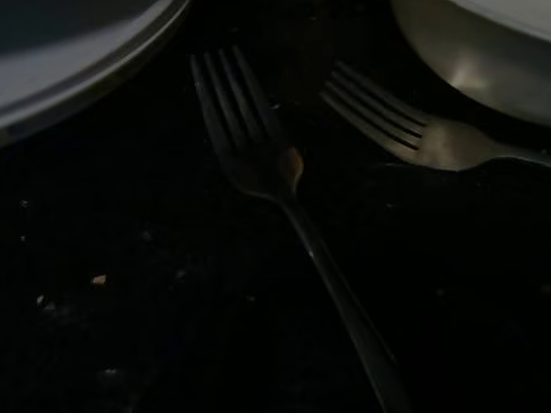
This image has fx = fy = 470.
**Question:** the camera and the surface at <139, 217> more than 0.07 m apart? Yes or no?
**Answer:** yes

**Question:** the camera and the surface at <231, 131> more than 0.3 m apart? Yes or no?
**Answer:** no

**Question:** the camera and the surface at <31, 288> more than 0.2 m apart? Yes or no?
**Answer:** no

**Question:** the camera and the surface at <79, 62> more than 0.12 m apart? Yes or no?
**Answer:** yes

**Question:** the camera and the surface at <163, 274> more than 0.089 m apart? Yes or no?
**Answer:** yes

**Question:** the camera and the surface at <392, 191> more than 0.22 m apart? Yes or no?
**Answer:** no

